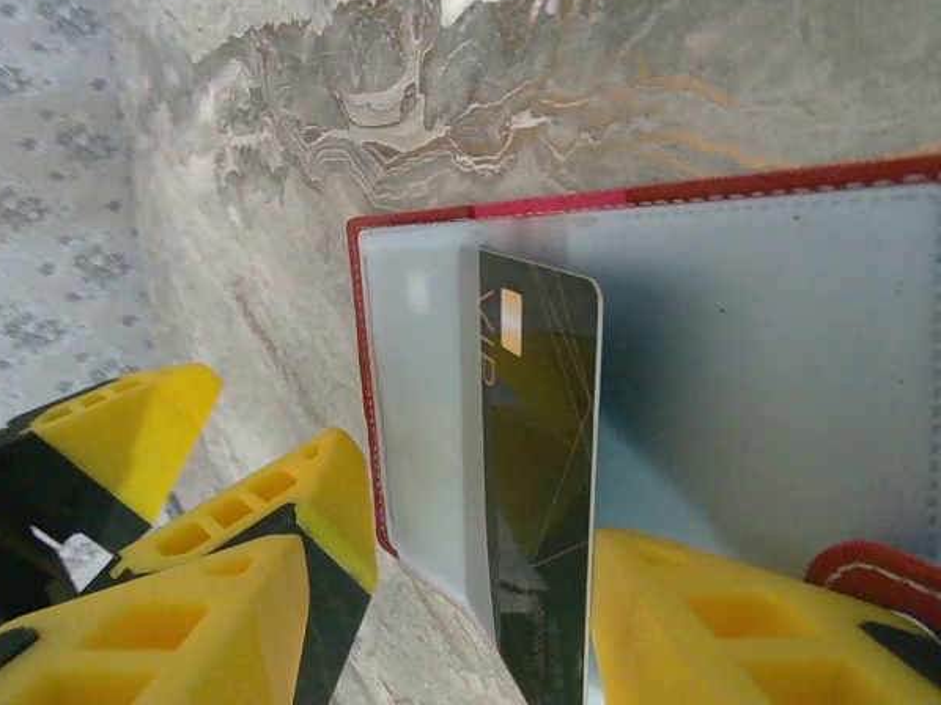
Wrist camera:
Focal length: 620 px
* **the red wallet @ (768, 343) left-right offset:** Right: 4 cm.
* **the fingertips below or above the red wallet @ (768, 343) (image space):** Below.
